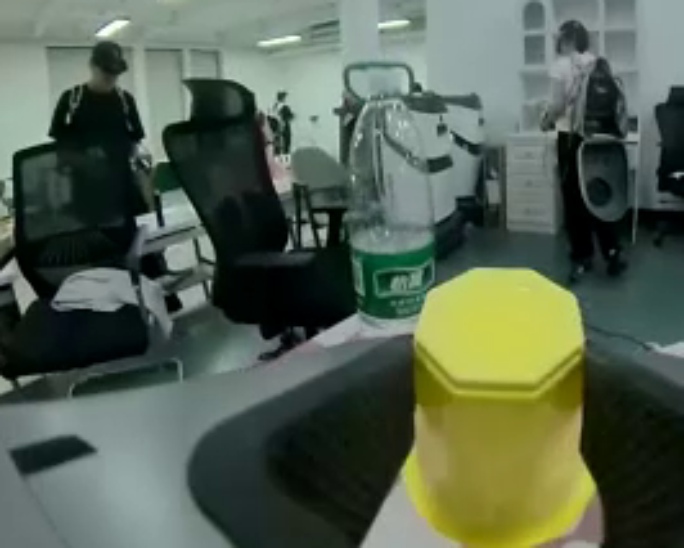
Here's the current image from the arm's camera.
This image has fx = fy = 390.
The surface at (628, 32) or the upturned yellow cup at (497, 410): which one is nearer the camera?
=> The upturned yellow cup at (497, 410)
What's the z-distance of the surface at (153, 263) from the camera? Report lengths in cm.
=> 231.4 cm
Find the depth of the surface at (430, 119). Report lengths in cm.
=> 228.8 cm
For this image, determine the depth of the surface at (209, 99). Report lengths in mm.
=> 1318 mm
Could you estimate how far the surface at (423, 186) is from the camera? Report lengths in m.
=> 0.361 m
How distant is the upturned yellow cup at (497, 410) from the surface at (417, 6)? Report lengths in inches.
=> 233.6 in
